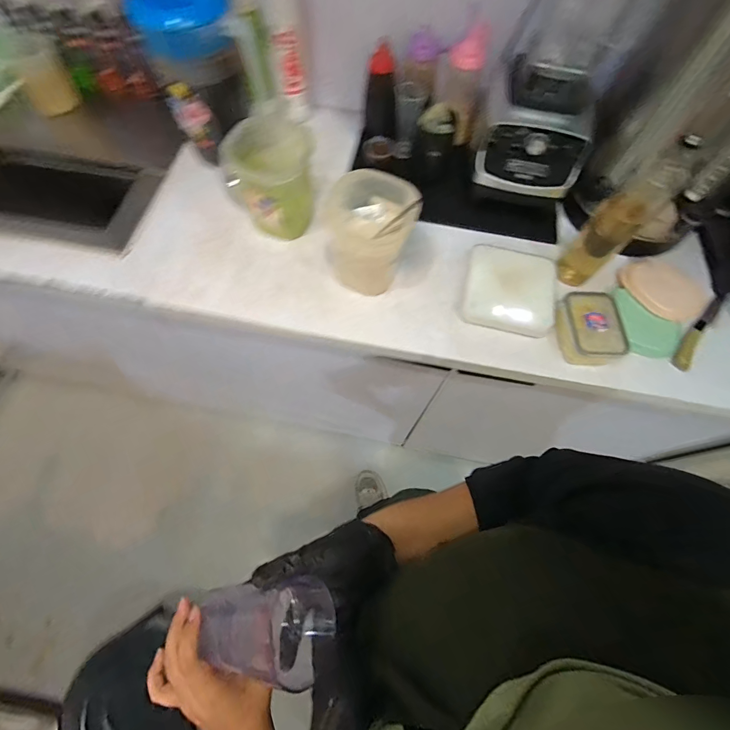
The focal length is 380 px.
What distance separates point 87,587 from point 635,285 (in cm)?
188.4

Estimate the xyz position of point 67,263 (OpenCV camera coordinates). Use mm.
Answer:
(-542, -185, 683)

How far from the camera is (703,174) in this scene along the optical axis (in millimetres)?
590

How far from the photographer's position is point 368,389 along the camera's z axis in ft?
2.901

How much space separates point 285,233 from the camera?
0.709 meters

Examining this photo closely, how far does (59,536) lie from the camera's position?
4.565 ft

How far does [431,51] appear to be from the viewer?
0.705 m

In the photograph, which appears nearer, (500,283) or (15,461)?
(500,283)

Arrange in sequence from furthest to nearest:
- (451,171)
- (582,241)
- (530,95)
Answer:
(451,171) > (582,241) > (530,95)

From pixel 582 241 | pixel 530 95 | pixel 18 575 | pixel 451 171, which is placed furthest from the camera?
pixel 18 575

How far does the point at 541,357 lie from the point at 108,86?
3.675ft

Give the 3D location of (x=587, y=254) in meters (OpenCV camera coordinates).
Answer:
(0.420, -0.209, 0.710)

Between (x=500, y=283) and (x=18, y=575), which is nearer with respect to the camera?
(x=500, y=283)

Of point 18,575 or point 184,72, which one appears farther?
point 18,575

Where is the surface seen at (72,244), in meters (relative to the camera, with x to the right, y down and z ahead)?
(-0.550, -0.226, 0.705)

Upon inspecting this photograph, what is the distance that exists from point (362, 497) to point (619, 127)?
1212mm

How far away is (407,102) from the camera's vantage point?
2.382ft

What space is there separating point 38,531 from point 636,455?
2.075m

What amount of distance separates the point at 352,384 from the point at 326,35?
0.731 m

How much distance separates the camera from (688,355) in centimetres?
64.9

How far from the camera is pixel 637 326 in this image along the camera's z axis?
676mm

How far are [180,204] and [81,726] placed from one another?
1.073 meters

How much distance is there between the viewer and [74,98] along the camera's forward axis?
2.783ft
